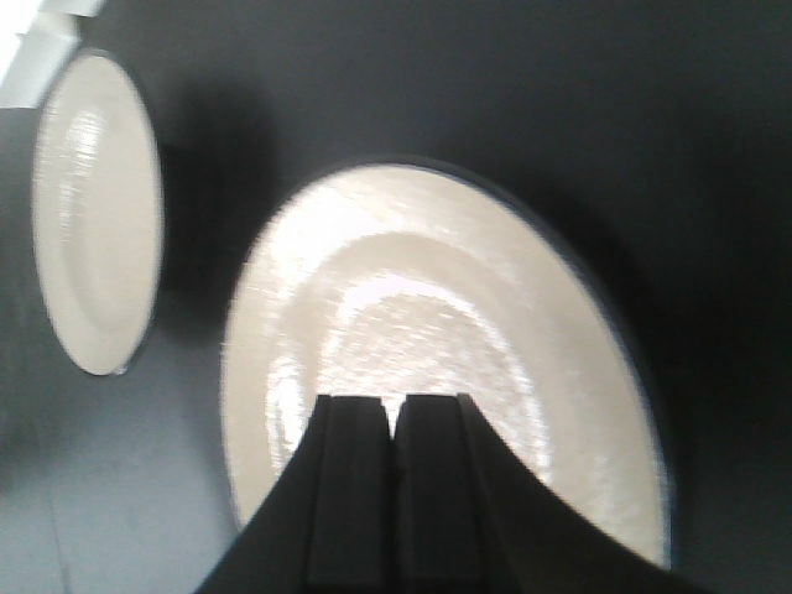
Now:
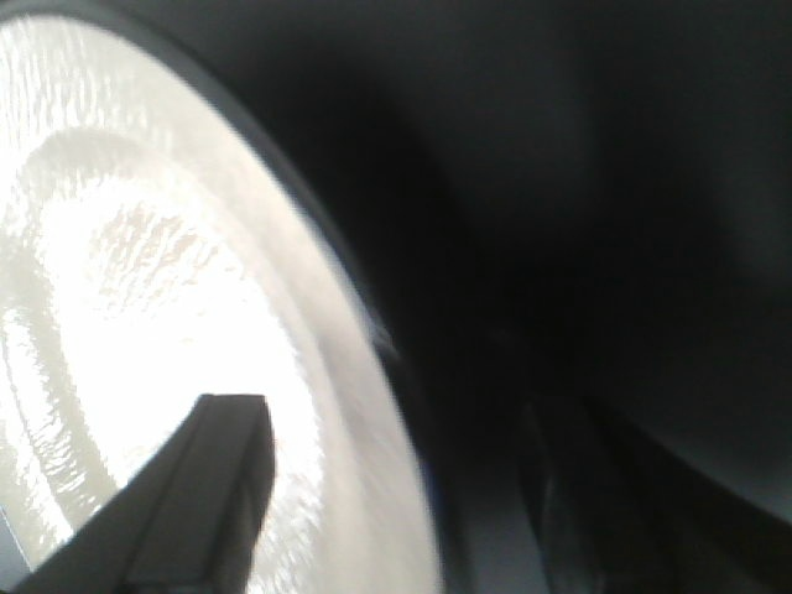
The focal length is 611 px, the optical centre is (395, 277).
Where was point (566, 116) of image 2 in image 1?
[713, 222]
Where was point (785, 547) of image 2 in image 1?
on the gripper
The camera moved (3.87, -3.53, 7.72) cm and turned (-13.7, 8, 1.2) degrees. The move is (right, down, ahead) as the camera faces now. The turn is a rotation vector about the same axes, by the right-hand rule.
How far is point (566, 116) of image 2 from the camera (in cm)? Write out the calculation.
Match in image 1: (713, 222)
Lens distortion: small
With the camera's turn undone = (713, 222) rotated by (13.7, -8, -1.2) degrees = (621, 71)
Parallax in x = 621 - 566 = 55 px
Pixels from centre = 621 - 395 = 226 px
Depth = (focal length · move right - pixels from centre · move ahead) / parallax = (611 · 3.87 - 226 · 7.72) / 55 = (2364.57 - 1744.72) / 55 = 619.85 / 55 = 11.3 cm
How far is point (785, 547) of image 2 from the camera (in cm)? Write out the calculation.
Match in image 1: it moves with the camera, so can't triangulate
Depth ≈ 6.4 cm
